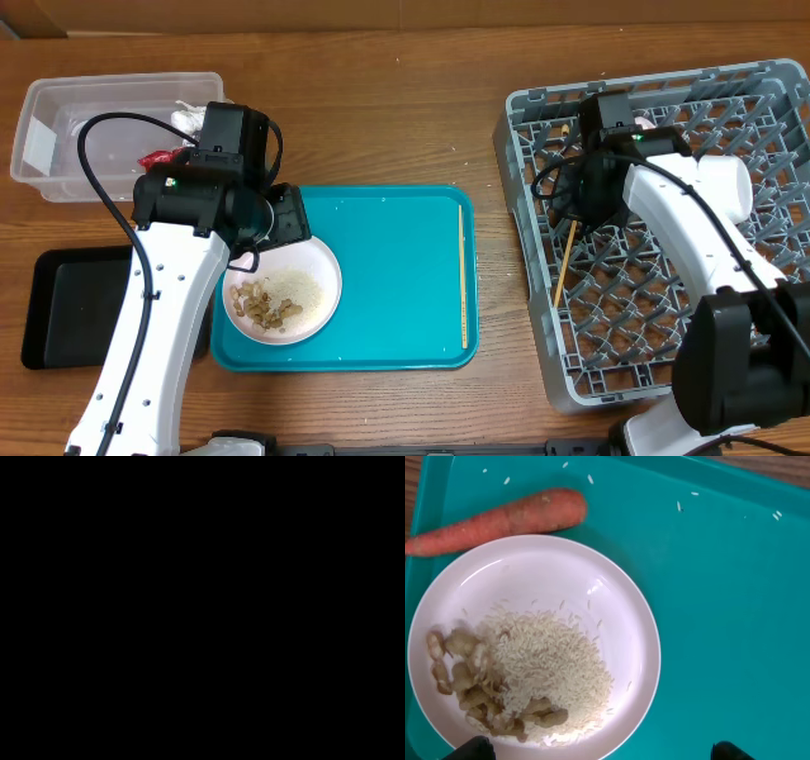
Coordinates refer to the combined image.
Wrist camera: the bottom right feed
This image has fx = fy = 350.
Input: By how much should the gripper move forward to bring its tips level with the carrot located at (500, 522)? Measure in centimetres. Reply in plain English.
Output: The carrot located at (500, 522) is 17.0 cm ahead.
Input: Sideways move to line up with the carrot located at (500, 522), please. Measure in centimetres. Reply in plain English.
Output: I'd say 6.8 cm to the left.
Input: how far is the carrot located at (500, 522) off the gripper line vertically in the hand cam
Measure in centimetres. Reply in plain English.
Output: Moving 3.5 cm up aligns it.
